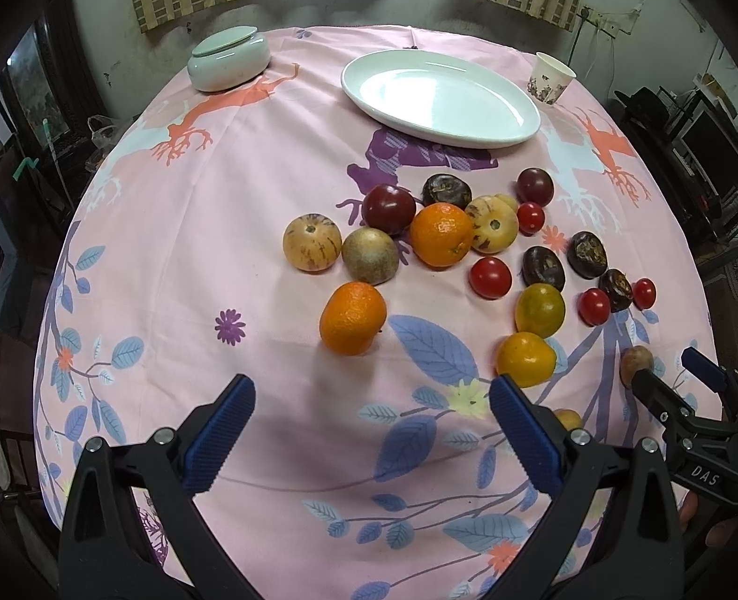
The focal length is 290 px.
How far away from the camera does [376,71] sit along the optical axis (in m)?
0.310

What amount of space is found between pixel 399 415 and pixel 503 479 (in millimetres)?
90

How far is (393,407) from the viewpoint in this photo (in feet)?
0.566

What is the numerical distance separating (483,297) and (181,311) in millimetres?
238

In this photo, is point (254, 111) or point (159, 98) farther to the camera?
point (159, 98)

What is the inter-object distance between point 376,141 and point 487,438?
0.281 meters

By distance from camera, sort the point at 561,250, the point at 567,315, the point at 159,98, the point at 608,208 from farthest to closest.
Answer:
the point at 159,98 > the point at 608,208 > the point at 561,250 > the point at 567,315

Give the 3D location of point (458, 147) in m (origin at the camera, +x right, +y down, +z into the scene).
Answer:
(0.095, -0.163, 0.267)

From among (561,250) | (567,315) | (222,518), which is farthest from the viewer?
(561,250)

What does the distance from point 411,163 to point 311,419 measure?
0.238 meters

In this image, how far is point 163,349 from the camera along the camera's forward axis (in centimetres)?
18.3

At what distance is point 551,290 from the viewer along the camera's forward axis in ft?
0.582

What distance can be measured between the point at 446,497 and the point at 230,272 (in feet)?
0.744

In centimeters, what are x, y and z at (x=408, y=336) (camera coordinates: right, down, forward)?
(2.7, 2.5, 19.8)

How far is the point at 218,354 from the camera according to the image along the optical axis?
0.184 meters

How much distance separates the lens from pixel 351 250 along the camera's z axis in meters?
0.194

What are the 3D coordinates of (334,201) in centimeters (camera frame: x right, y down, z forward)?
(-3.0, -8.5, 23.7)

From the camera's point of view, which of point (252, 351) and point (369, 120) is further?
point (369, 120)

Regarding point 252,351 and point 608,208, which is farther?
point 608,208

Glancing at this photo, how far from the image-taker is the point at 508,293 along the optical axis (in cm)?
21.1

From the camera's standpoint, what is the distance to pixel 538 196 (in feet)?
0.736

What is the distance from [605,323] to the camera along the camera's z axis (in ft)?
0.674

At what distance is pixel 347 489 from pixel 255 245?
0.194m
